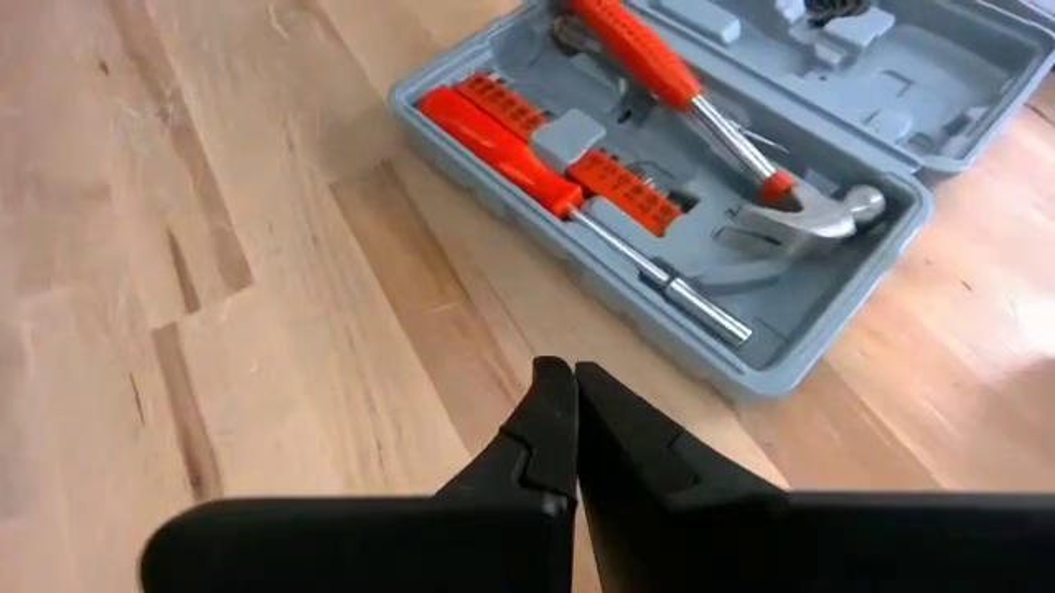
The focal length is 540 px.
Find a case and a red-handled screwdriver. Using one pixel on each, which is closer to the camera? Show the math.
Case: pixel (884, 91), depth ~ 26.8 cm
Red-handled screwdriver: pixel (492, 142), depth ~ 22.3 cm
Compare the depths: 22.3 < 26.8
Closer to the camera: red-handled screwdriver
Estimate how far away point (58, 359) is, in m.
0.201
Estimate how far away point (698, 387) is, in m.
0.195
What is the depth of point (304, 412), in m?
0.191
